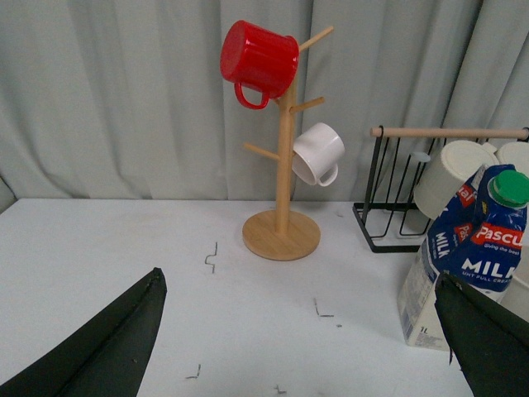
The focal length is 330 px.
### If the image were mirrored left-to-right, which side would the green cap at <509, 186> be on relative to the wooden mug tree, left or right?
Left.

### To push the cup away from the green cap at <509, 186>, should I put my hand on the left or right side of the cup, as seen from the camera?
Right.

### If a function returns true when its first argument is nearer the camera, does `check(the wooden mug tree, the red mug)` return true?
No.

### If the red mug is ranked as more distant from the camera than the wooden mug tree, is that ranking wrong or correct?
Wrong.

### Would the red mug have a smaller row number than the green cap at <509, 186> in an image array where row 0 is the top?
Yes.

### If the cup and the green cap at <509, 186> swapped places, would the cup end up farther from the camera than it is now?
No.

